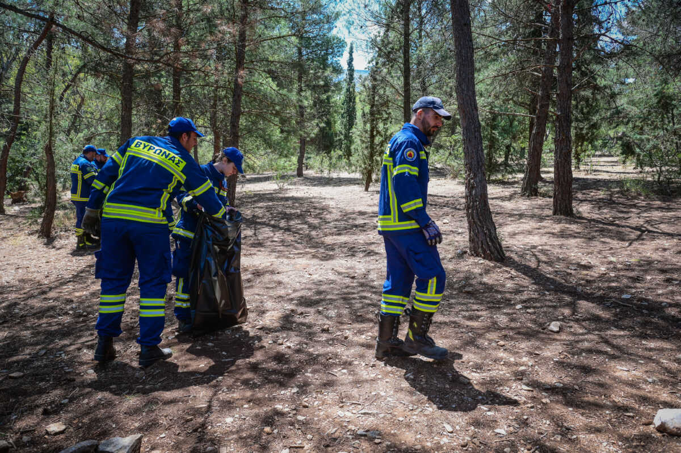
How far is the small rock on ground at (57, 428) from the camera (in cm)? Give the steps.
Edges: (45, 430), (66, 426)
Real size ~ 13.4 cm
Size in the image = sqrt((66 - 45)**2 + (430 - 426)**2) = 21 px
Focal length ~ 400 px
Distance = focal length * real size / size in the image = 400 * 13.4 / 21 = 255.2 cm
